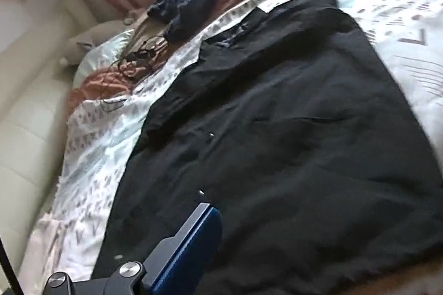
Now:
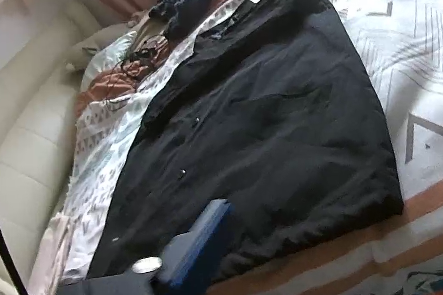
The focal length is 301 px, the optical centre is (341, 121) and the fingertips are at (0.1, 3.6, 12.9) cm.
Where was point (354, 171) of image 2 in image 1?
[411, 210]
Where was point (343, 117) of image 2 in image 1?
[392, 152]
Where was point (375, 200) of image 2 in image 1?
[439, 241]
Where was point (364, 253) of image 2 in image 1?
[417, 287]
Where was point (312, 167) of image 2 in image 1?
[361, 202]
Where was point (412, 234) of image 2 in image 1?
out of view
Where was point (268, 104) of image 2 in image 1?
[298, 128]
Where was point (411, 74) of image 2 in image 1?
out of view
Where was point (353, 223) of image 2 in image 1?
[412, 261]
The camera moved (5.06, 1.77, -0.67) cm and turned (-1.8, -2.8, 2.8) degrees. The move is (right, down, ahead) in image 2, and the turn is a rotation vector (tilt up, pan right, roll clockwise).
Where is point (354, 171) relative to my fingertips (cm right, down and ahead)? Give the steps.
In image 1: (411, 210)
Lens distortion: small
Corrected for the turn = (411, 210) rotated by (1.8, 2.8, -2.8) degrees = (430, 197)
Parallax in x = 430 - 354 = 76 px
Pixels from centre = 430 - 341 = 89 px
Depth = (focal length * move right - pixels from centre * move ahead) / parallax = (301 * 5.06 - 89 * (-0.67)) / 76 = (1523.06 - (-59.63)) / 76 = 1582.69 / 76 = 20.8 cm
Right of the camera = (x - centre x) * depth / focal length = (354 - 341) * 20.8 / 301 = 0.9 cm
Down from the camera = (y - centre y) * depth / focal length = (171 - 121) * 20.8 / 301 = 3.5 cm
Offset = (right, down, depth) - fingertips = (0.9, 3.5, 20.8) - (0.1, 3.6, 12.9) = (0.8, -0.1, 7.9) cm
Between the fingers? no
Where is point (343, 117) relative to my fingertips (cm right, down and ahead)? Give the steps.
In image 1: (392, 152)
Lens distortion: small
Corrected for the turn = (392, 152) rotated by (1.8, 2.8, -2.8) degrees = (408, 140)
Parallax in x = 408 - 343 = 65 px
Pixels from centre = 408 - 341 = 67 px
Depth = (focal length * move right - pixels from centre * move ahead) / parallax = (301 * 5.06 - 67 * (-0.67)) / 65 = (1523.06 - (-44.89)) / 65 = 1567.95 / 65 = 24.1 cm
Right of the camera = (x - centre x) * depth / focal length = (343 - 341) * 24.1 / 301 = 0.2 cm
Down from the camera = (y - centre y) * depth / focal length = (117 - 121) * 24.1 / 301 = -0.3 cm
Offset = (right, down, depth) - fingertips = (0.2, -0.3, 24.1) - (0.1, 3.6, 12.9) = (0.1, -3.9, 11.2) cm
Between the fingers? no
